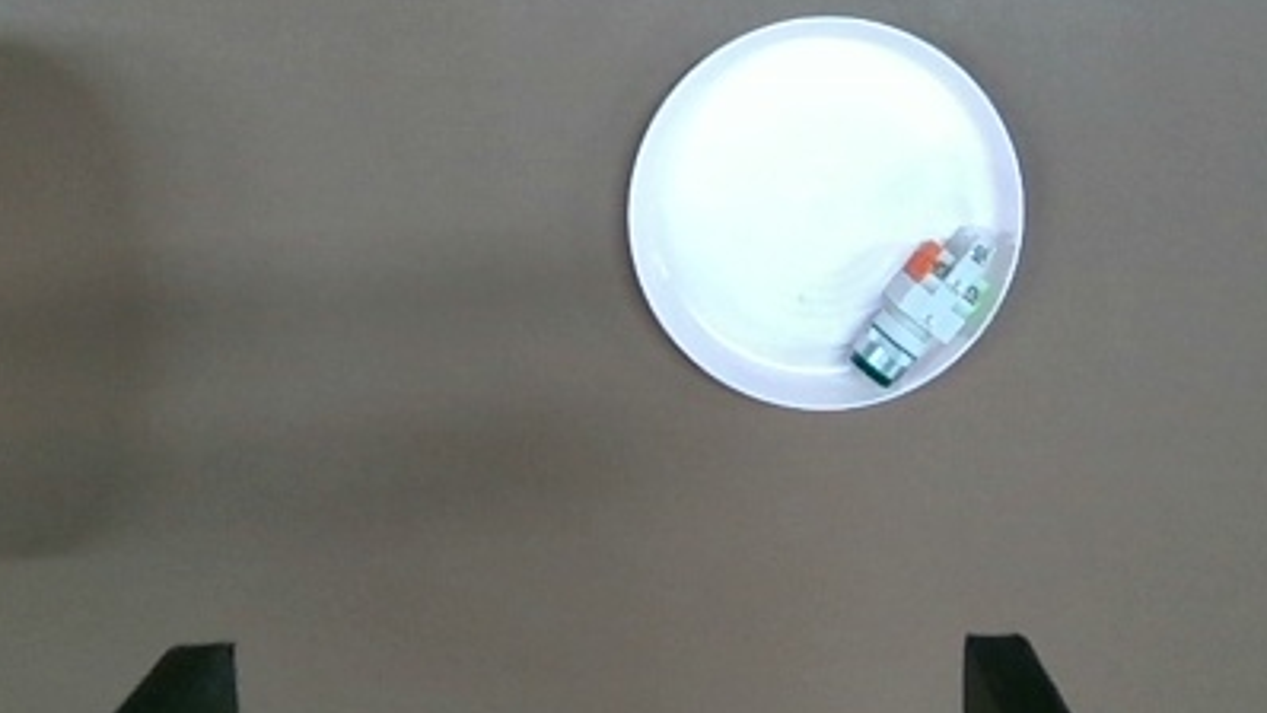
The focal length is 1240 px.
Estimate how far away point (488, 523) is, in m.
0.608
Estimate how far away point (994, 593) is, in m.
0.611
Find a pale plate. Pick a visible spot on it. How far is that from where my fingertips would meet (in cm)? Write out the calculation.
Where the fingertips would meet: at (600, 663), depth: about 16.4 cm
Pale plate: at (826, 144), depth: about 58.5 cm
Ahead = object depth - fingertip depth = 58.5 - 16.4 = 42.1 cm
Right of the fingertips: about 7.9 cm
Down from the fingertips: about -9.3 cm
Straight-line distance = sqrt(ahead^2 + right^2 + down^2) = sqrt(42.1^2 + 7.9^2 + (-9.3)^2) = 43.8 cm
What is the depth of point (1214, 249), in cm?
59.2
